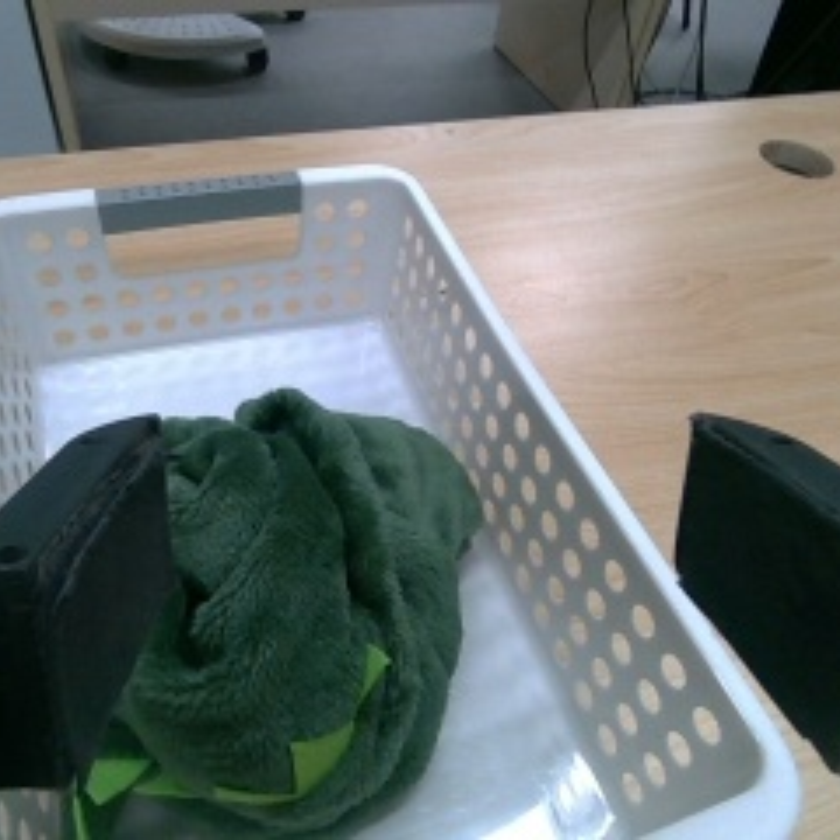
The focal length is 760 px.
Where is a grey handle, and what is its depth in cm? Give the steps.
Pixel: (246, 197)
Opposite edges: (100, 212), (299, 192)
Size in the image = sqrt((299 - 100)**2 + (212 - 192)**2) = 200 px
True size ~ 7.7 cm
Distance from the camera = focal length * true size / size in the image = 760 * 7.7 / 200 = 29.3 cm
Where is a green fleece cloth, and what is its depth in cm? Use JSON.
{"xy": [281, 705], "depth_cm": 15.2}
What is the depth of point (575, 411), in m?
0.33
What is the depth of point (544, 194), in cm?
45.3
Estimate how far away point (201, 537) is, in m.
0.16
